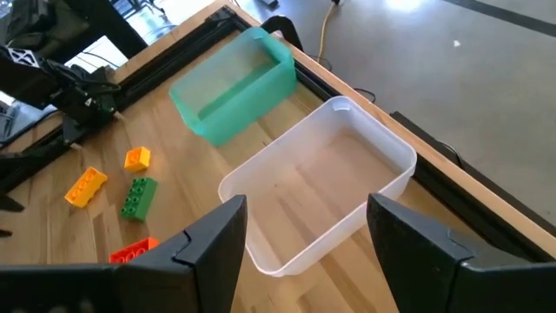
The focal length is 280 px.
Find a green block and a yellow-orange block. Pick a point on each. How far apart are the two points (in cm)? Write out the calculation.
Green block: at (143, 186), depth ≈ 42.9 cm
Yellow-orange block: at (89, 183), depth ≈ 47.5 cm
Gap in the image plane ≈ 11.6 cm
Depth gap = 47.5 − 42.9 = 4.6 cm
Straight-line distance = √(gap in the image plane² + depth gap²) = √(11.6² + 4.6²) = 12.5 cm
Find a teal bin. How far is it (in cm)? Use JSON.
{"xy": [222, 78], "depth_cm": 50.2}
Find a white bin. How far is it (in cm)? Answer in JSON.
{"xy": [339, 159], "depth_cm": 36.2}
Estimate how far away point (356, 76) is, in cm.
157.4
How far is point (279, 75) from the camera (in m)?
0.413
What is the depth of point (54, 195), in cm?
52.4
